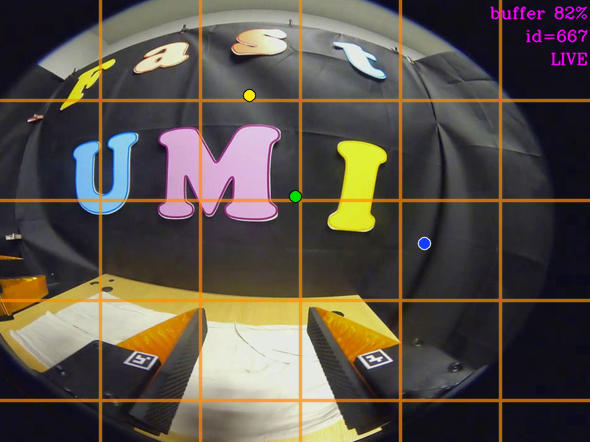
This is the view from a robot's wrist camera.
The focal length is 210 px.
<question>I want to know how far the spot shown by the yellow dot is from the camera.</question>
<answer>around 463 mm</answer>
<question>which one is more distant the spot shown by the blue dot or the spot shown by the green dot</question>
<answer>the spot shown by the blue dot</answer>
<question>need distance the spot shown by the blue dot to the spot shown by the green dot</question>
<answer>around 554 mm</answer>
